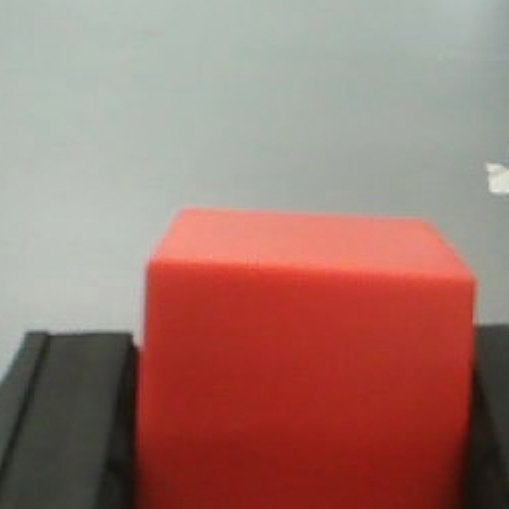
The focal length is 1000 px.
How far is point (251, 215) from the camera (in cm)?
13.0
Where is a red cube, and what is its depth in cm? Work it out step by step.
Position in the image: (308, 354)
Opposite edges: (140, 392), (467, 408)
Span in pixels = sqrt((467 - 140)^2 + (408 - 392)^2) = 327 px
Real span: about 3.5 cm
Distance from the camera = focal length * real span / span in pixels = 1000 * 3.5 / 327 = 10.7 cm
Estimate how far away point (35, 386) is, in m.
0.11
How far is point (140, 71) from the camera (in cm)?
182.6
